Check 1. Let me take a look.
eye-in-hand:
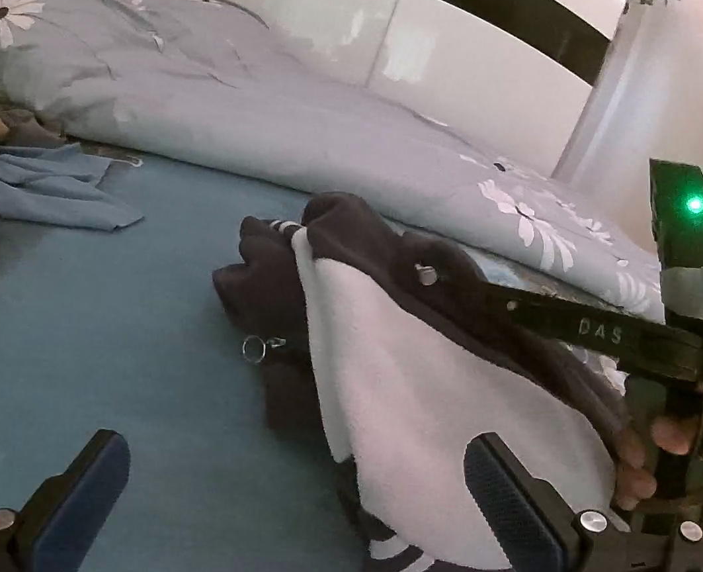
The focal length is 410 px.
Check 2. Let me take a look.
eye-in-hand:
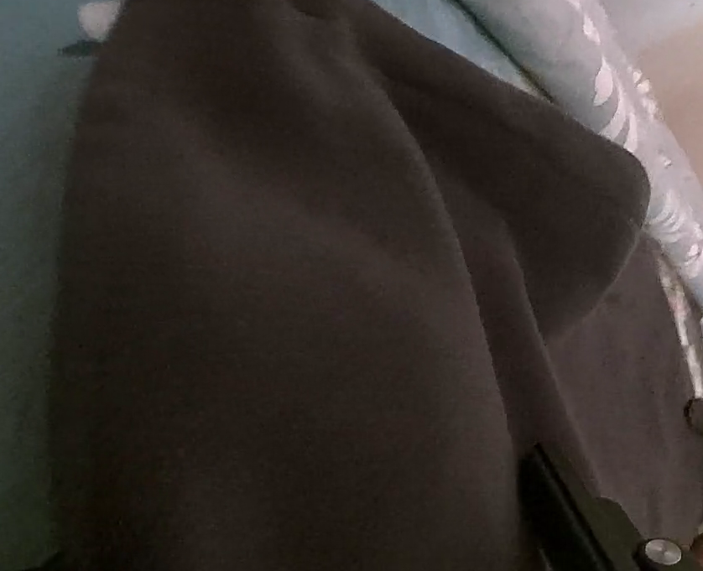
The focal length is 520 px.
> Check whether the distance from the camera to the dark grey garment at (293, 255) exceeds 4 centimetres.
Yes.
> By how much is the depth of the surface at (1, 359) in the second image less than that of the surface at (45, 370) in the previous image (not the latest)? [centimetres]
11.4 centimetres.
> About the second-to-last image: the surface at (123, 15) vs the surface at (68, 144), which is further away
The surface at (123, 15).
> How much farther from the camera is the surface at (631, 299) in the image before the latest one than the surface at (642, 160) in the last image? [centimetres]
18.9 centimetres.
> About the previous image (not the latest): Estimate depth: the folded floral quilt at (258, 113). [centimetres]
58.6 centimetres.
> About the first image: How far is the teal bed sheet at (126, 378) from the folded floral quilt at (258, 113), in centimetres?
48.8 centimetres.
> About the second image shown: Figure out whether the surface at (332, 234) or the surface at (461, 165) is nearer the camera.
The surface at (332, 234).
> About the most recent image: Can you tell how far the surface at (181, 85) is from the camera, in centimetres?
10.7 centimetres.
